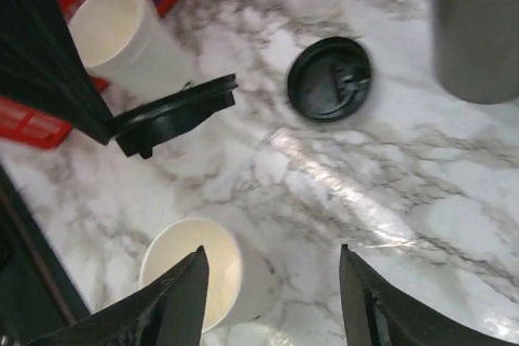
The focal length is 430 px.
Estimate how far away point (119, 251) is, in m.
0.482
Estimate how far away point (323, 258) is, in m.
0.397
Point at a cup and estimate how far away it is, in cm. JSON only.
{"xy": [242, 284], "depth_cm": 30.3}
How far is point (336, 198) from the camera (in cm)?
40.8
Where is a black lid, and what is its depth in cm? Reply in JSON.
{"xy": [328, 80], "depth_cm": 43.0}
